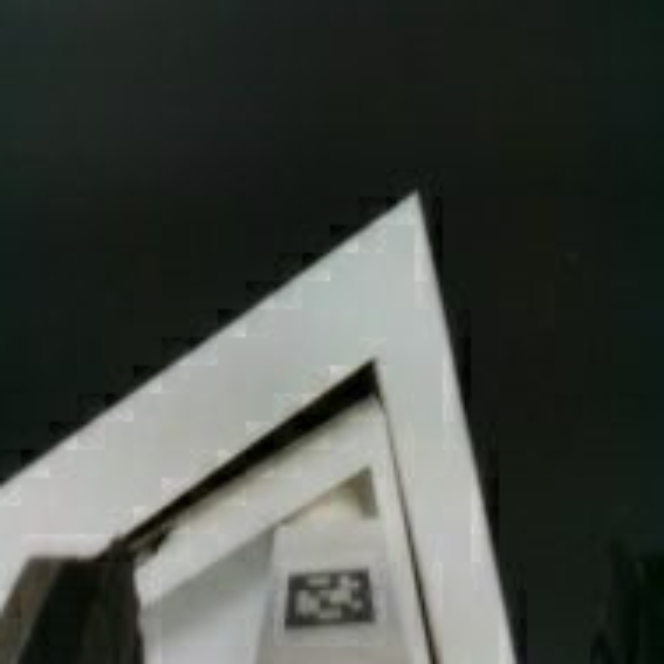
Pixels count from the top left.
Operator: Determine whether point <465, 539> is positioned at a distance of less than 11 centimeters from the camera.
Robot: No.
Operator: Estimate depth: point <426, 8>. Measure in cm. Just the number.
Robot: 18.3
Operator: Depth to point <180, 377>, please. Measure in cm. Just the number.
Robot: 15.9
